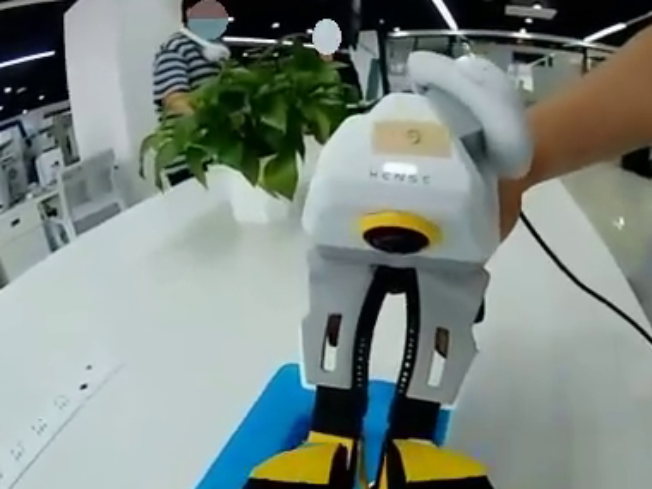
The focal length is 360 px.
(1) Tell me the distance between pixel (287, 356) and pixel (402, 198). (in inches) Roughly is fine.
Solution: 11 in
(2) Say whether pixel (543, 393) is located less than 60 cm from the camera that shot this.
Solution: yes
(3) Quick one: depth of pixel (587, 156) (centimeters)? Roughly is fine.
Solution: 19 cm
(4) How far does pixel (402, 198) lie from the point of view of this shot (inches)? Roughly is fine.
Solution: 4 in
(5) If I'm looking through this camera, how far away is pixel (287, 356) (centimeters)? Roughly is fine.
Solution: 34 cm
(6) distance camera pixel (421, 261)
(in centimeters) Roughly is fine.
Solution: 15 cm
